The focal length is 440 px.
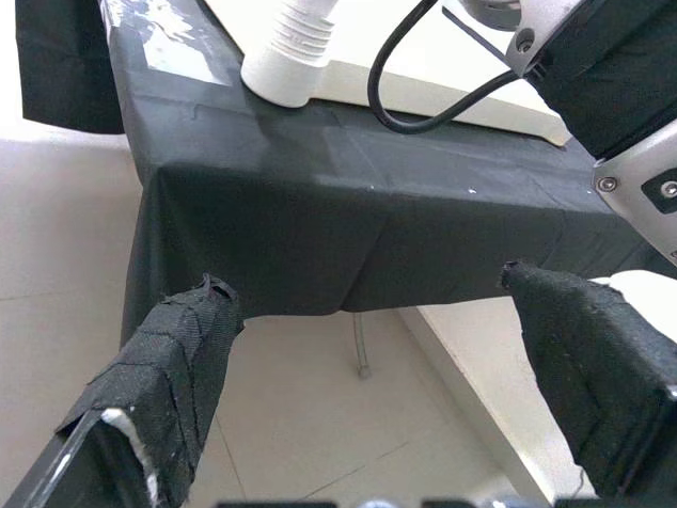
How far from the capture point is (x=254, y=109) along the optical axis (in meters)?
0.29

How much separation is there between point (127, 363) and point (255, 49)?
10.53 inches

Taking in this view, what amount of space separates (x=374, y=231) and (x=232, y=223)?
0.330 feet

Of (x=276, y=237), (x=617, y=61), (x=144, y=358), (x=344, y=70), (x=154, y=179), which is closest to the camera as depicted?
(x=144, y=358)

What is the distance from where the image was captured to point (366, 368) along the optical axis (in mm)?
1047

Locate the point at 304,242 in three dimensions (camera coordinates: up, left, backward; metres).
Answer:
(0.008, 0.022, -0.283)

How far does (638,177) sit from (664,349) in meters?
0.09

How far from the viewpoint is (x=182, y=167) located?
0.728 ft

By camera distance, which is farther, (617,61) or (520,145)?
(520,145)

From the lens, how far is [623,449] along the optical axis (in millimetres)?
65

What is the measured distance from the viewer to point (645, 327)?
6.9 cm

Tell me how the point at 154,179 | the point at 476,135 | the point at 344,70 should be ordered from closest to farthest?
the point at 154,179 → the point at 344,70 → the point at 476,135

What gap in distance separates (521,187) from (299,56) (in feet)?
0.80

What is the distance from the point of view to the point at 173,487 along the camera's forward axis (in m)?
0.07

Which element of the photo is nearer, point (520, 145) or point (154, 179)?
point (154, 179)

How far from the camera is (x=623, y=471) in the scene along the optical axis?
65mm

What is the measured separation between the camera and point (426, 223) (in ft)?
1.05

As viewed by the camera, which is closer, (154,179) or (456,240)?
(154,179)

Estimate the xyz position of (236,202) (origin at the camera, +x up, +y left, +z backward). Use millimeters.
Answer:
(30, 57, -244)

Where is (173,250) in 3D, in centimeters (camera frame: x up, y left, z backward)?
(0.2, 9.2, -24.1)

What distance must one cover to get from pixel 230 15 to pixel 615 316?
0.37 metres

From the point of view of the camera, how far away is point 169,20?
0.33 meters

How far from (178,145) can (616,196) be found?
203 mm
